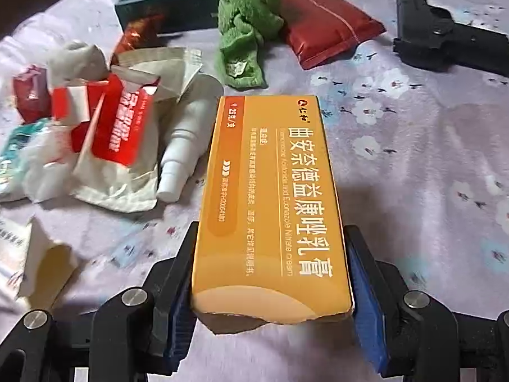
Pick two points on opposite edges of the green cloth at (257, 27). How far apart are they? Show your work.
Physical size ≈ 6.3 cm
Opposite edges: (217, 27), (284, 27)
Apparent size = 284 − 217 = 67 px
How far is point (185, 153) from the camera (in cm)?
21.0
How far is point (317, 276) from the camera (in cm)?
9.1
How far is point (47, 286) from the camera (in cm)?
15.2
